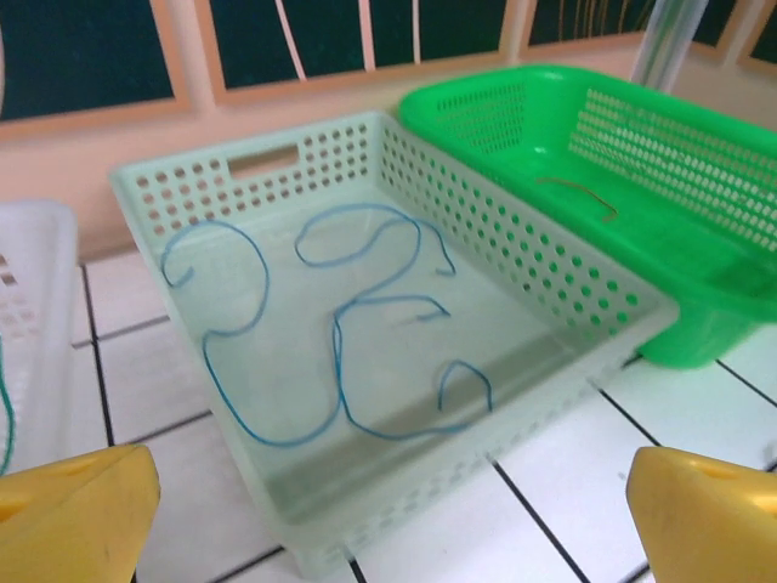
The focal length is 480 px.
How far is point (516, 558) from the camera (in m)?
0.249
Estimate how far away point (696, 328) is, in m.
0.289
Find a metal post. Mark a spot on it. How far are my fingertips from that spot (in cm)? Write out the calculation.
Where the fingertips would meet: at (393, 469), depth ≈ 9.4 cm
Metal post: at (673, 24), depth ≈ 61.9 cm
Ahead = object depth - fingertip depth = 61.9 - 9.4 = 52.5 cm
Right of the fingertips ≈ 37.3 cm
Down from the fingertips ≈ -38.5 cm
Straight-line distance = √(ahead² + right² + down²) = √(52.5² + 37.3² + (-38.5)²) = 75.0 cm
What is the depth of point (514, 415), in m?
0.218
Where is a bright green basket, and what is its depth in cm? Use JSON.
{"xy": [664, 181], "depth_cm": 48.8}
